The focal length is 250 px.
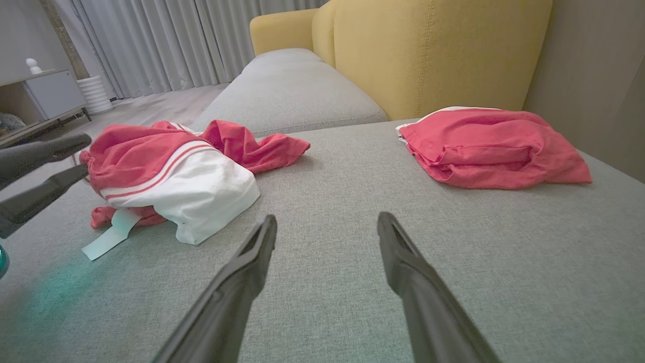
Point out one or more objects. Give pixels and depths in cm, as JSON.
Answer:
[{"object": "yellow backrest", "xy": [428, 50], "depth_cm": 53.8}]

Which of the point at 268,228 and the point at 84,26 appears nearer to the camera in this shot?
the point at 268,228

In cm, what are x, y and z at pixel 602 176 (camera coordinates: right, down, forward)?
(31.9, -0.6, 26.9)

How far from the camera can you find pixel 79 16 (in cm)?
288.4

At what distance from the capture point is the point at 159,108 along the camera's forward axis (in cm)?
257.1

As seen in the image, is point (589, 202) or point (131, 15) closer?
point (589, 202)

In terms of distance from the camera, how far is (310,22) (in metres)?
2.460

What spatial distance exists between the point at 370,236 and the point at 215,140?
0.730 feet

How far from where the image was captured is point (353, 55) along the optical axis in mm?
1057

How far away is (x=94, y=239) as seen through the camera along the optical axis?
237 mm

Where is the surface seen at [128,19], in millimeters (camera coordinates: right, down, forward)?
(-2301, -1921, 2994)

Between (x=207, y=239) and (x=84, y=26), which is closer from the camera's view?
(x=207, y=239)

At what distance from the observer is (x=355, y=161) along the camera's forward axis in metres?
0.316

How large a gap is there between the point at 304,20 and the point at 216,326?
2861 millimetres

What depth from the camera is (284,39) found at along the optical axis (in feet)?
8.313

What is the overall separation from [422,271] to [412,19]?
62.0 centimetres

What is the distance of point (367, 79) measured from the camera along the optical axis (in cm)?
88.6

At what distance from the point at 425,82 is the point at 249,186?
1.615ft
